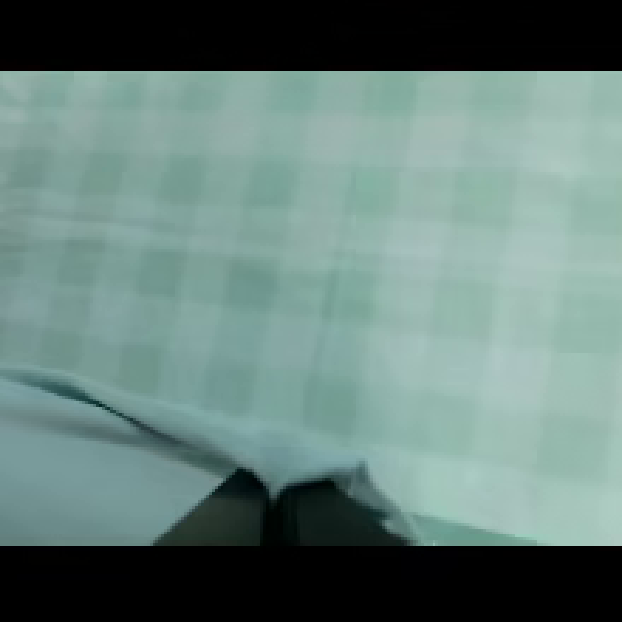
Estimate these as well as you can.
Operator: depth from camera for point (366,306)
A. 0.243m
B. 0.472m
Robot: B
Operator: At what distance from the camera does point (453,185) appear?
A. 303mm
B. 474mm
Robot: B
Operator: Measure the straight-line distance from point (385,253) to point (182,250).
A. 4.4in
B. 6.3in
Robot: B
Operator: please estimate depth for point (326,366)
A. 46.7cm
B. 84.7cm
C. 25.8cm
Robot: A
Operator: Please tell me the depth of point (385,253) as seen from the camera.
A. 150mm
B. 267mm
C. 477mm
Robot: C
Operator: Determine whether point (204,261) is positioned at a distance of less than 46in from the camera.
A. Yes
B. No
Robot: A
